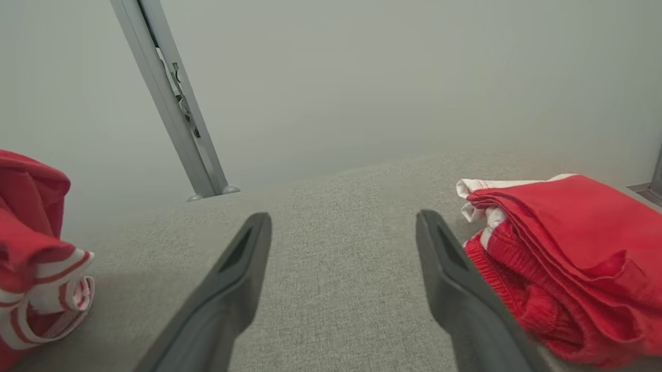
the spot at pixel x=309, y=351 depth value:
0.225 meters
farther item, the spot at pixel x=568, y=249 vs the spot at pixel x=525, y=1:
the spot at pixel x=525, y=1
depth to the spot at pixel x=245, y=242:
0.094 meters
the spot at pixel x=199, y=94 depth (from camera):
0.682 meters
